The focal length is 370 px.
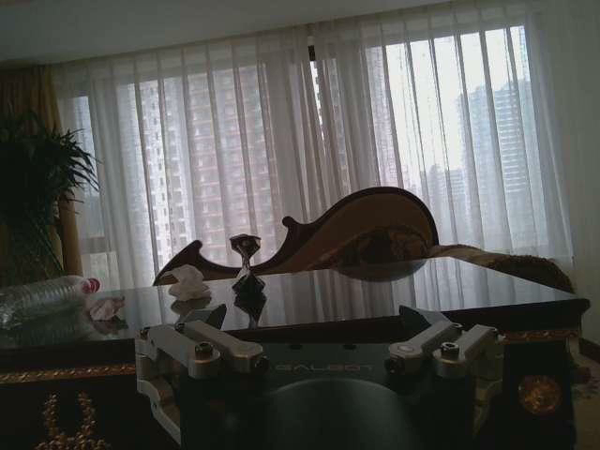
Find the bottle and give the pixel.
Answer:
[42, 296]

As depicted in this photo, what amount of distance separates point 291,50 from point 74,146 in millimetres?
1620

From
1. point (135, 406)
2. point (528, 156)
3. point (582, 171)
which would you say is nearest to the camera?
point (135, 406)

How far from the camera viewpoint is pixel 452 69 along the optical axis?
2617mm

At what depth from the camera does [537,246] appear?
2.570 meters

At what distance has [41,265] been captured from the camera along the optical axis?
6.771ft

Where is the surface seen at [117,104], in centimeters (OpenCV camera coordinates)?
(-137.1, -94.2, 278.0)

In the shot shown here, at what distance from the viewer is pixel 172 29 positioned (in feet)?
7.763

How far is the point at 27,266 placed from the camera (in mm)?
2039

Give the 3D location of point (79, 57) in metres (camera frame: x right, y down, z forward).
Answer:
(-1.562, -1.220, 2.598)

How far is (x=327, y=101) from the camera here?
2687 millimetres

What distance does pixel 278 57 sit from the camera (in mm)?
2693

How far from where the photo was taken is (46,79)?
2.690 metres

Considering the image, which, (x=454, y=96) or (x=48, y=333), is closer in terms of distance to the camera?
(x=48, y=333)

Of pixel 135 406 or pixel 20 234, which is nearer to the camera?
pixel 135 406

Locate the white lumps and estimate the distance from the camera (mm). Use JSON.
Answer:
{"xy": [188, 282], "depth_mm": 639}

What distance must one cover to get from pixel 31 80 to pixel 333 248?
258.7 centimetres

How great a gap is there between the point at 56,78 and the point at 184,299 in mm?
3012

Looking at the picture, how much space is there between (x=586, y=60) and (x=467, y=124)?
832 millimetres
